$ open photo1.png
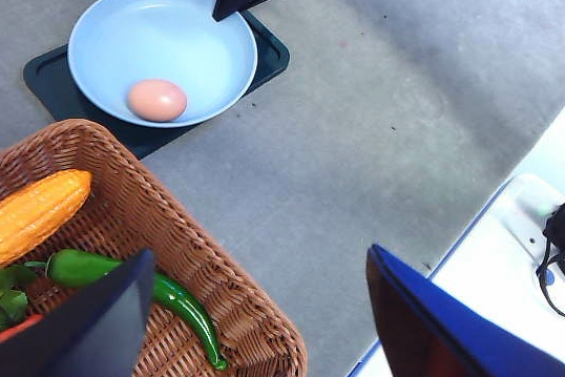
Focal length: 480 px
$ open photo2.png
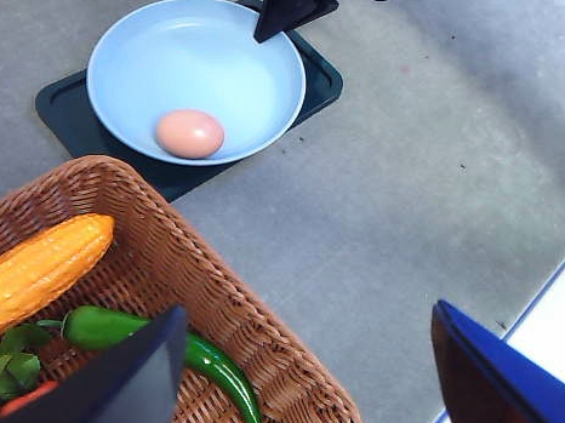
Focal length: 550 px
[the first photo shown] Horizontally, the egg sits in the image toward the left.
